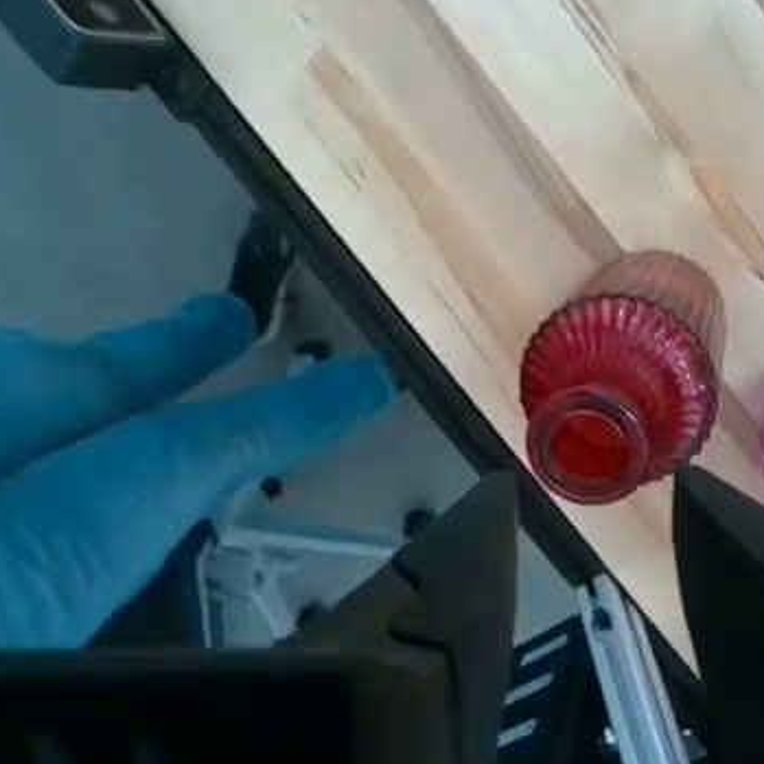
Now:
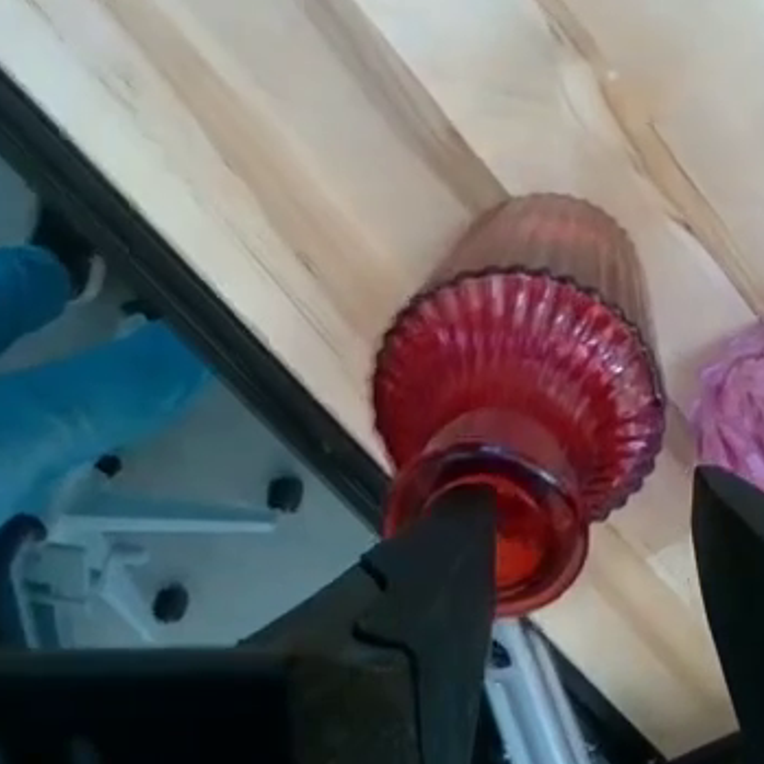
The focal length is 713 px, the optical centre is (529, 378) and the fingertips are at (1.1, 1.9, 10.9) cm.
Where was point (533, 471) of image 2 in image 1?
[622, 411]
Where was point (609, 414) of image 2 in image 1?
[677, 394]
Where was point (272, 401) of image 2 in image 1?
[438, 401]
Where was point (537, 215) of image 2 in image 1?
[643, 264]
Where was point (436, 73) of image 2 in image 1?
[574, 164]
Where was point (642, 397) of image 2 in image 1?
[700, 385]
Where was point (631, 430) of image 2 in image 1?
[691, 406]
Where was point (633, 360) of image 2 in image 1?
[694, 358]
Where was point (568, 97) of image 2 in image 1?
[669, 180]
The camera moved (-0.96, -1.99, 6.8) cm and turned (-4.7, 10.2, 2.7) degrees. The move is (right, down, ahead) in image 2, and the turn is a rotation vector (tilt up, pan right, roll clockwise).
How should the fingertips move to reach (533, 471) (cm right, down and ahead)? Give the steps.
In image 1: (622, 411)
Lens distortion: small
Without the rotation = (622, 411) rotated by (4.7, -10.2, -2.7) degrees = (495, 351)
Shift in y = 351 - 471 = -120 px
Pixels from centre = 351 - 378 = -27 px
Depth = (focal length · move down - pixels from centre · move ahead) / shift = (713 · (-1.99) - (-27) · 6.8) / (-120) = (-1418.87 - (-183.6)) / (-120) = -1235.27 / (-120) = 10.3 cm
Right of the camera = (x - centre x) · depth / focal length = (533 - 529) · 10.3 / 713 = 0.1 cm
Down from the camera = (y - centre y) · depth / focal length = (471 - 378) · 10.3 / 713 = 1.3 cm
Offset = (right, down, depth) - fingertips = (0.1, 1.3, 10.3) - (1.1, 1.9, 10.9) = (-1.0, -0.6, -0.6) cm
Between the fingers? yes
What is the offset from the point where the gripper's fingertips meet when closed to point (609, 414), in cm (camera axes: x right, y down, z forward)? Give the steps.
In image 1: (677, 394)
Lens distortion: small
Without the rotation = (677, 394) rotated by (4.7, -10.2, -2.7) degrees = (547, 332)
Shift in y = 332 - 414 = -82 px
Pixels from centre = 332 - 378 = -46 px
Depth = (focal length · move down - pixels from centre · move ahead) / shift = (713 · (-1.99) - (-46) · 6.8) / (-82) = (-1418.87 - (-312.8)) / (-82) = -1106.07 / (-82) = 13.5 cm
Right of the camera = (x - centre x) · depth / focal length = (609 - 529) · 13.5 / 713 = 1.5 cm
Down from the camera = (y - centre y) · depth / focal length = (414 - 378) · 13.5 / 713 = 0.7 cm
Offset = (right, down, depth) - fingertips = (1.5, 0.7, 13.5) - (1.1, 1.9, 10.9) = (0.4, -1.2, 2.6) cm
Between the fingers? no
